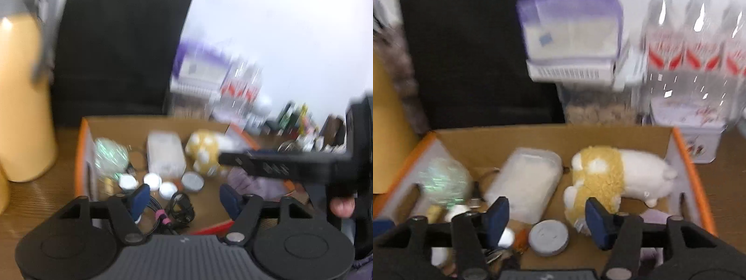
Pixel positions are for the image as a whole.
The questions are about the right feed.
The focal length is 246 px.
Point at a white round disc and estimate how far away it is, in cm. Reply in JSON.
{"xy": [548, 237], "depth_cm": 23.5}
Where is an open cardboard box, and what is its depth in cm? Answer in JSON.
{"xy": [547, 134], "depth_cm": 29.3}
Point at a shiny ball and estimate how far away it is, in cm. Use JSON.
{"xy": [443, 180], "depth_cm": 26.9}
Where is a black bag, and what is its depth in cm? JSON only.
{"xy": [477, 38], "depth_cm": 30.6}
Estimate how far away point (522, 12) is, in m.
0.222
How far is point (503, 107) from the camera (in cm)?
36.0
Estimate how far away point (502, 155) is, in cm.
32.4
